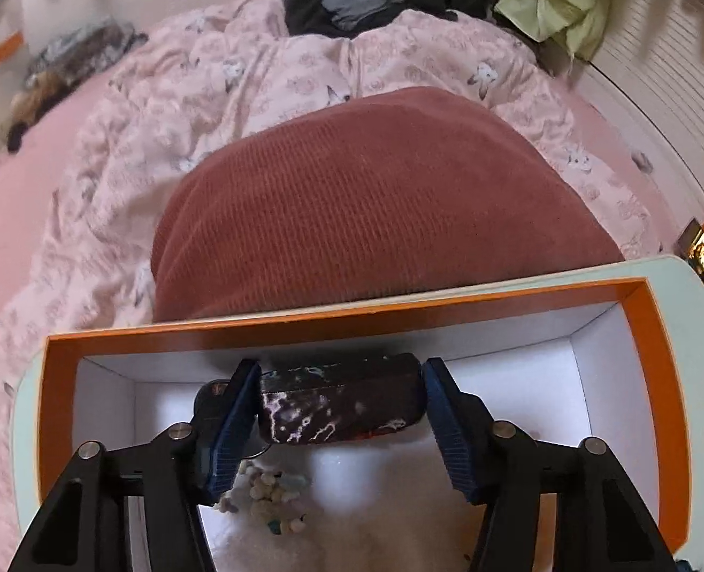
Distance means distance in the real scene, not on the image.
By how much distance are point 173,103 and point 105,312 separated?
327 millimetres

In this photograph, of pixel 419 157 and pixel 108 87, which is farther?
pixel 108 87

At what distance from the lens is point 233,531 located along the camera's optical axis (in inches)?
4.31

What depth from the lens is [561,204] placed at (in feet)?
0.645

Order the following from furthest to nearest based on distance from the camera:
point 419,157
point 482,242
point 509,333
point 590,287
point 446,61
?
point 446,61 > point 419,157 > point 482,242 > point 509,333 > point 590,287

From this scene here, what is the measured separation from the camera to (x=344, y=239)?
0.514 feet

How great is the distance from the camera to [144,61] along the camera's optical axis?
20.10 inches

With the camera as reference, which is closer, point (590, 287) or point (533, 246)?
point (590, 287)

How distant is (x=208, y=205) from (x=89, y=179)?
431mm

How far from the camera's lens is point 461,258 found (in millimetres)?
153

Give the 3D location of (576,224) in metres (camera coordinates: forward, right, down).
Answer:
(0.191, 0.160, -0.043)

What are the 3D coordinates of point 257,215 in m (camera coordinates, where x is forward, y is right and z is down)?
(0.167, -0.050, -0.037)

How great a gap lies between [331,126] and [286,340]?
6.08 inches

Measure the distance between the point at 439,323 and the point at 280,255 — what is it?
0.282 ft

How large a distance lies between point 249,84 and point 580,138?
1.913 ft

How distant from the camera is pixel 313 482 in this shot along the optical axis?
0.404 ft

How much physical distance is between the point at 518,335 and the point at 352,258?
83 millimetres

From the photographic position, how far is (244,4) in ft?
2.172

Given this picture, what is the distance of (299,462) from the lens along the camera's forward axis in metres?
0.127

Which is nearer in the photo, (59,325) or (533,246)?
(533,246)

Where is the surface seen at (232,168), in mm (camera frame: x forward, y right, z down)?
(194, -76, -76)

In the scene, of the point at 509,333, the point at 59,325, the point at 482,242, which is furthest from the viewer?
the point at 59,325

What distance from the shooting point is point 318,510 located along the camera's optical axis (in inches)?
4.61
